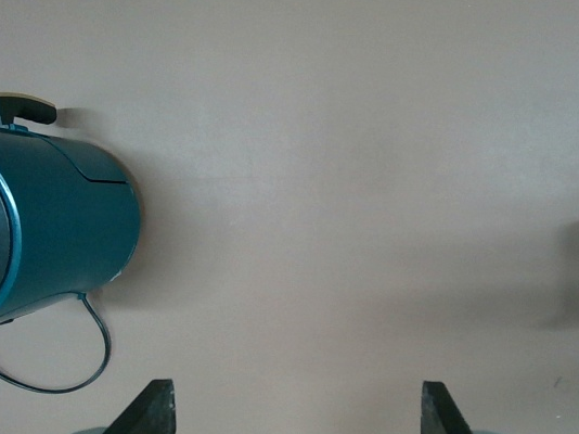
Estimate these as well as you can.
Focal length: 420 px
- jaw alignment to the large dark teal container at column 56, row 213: Left 27 cm, up 8 cm.
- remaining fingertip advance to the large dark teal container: 28 cm.
